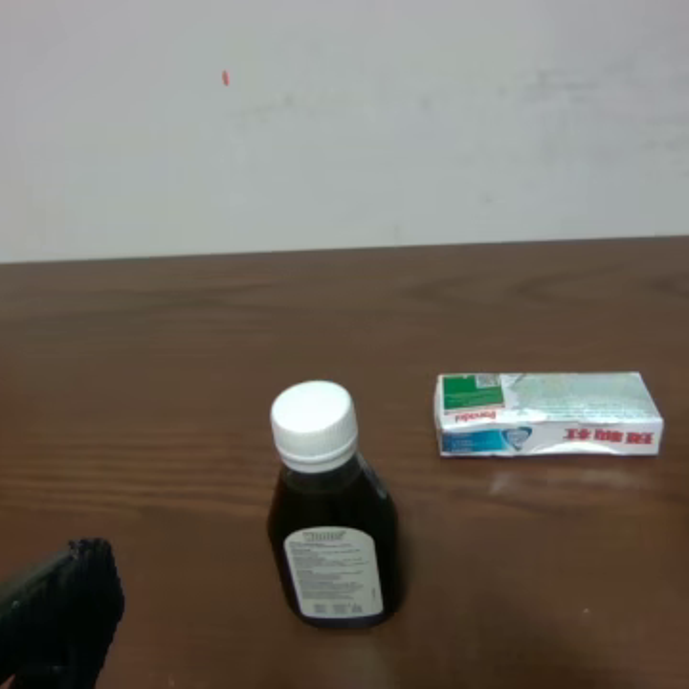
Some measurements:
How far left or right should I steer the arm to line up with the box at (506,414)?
Probably 5.8 cm to the right.
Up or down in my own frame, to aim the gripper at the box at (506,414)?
In the end effector's frame, the vertical direction toward the box at (506,414) is down.
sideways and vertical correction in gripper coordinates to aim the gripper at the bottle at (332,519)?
Move the gripper 2.5 cm to the left and 8.9 cm down.
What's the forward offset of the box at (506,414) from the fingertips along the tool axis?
Roughly 21.5 cm ahead of the tips.
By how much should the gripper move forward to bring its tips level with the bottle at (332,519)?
That'd be 11.0 cm.
